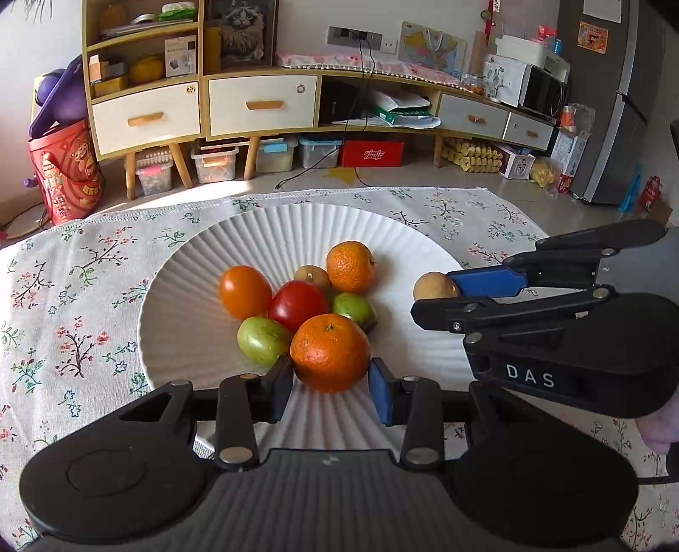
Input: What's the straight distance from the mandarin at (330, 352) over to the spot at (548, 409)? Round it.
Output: 0.17 m
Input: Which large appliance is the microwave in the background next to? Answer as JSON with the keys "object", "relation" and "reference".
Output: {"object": "microwave", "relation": "next to", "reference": "refrigerator"}
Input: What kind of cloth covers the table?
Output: White cloth with floral print
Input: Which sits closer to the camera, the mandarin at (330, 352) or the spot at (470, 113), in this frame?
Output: The mandarin at (330, 352)
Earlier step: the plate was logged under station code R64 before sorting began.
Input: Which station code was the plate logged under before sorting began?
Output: The plate was logged under station code R64.
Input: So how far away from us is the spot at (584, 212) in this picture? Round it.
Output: 1.44 m
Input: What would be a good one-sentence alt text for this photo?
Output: Two black grippers reach toward a white plate holding oranges, tomatoes and other small round produce.
